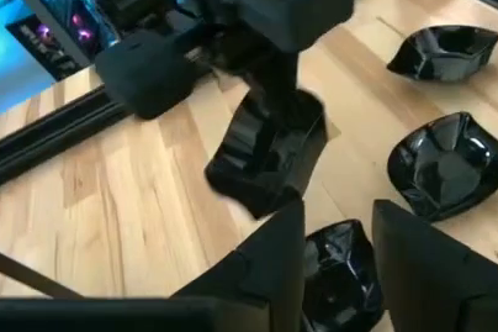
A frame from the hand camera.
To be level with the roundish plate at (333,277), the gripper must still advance 13.8 centimetres.
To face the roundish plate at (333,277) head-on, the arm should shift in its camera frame down.
